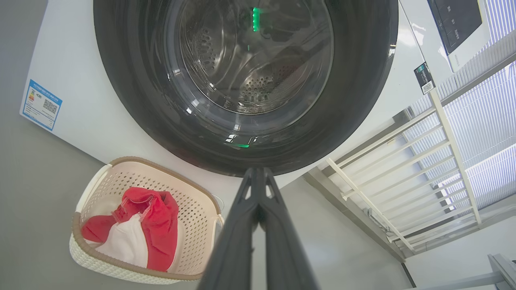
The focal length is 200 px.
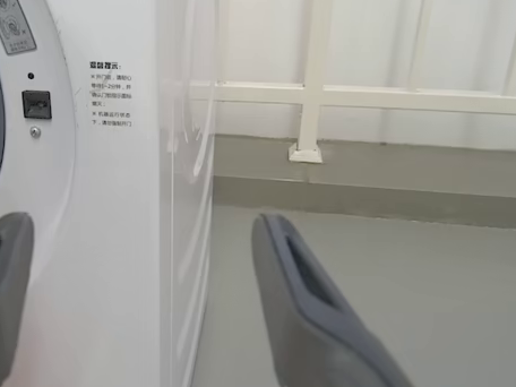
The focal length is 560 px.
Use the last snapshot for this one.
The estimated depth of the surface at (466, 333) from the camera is 93.6 centimeters.
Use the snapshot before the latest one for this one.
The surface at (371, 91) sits 34.2 centimeters from the camera.
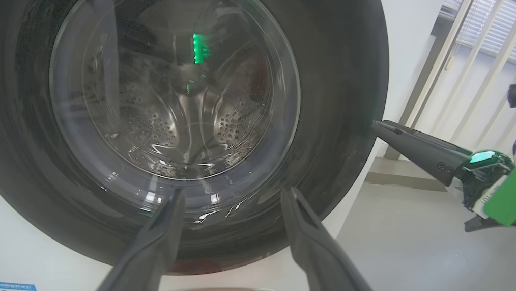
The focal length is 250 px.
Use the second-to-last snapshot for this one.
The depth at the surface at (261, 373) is 80.3 centimeters.
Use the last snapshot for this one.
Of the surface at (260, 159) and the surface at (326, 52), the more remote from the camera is the surface at (260, 159).
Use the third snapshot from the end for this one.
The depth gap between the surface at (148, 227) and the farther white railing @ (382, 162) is 123.7 centimeters.
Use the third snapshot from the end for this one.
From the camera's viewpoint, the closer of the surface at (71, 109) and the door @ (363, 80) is the door @ (363, 80).
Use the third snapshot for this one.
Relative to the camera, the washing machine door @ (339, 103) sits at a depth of 30.3 centimeters.
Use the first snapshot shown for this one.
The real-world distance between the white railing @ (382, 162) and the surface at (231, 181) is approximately 152.5 centimeters.
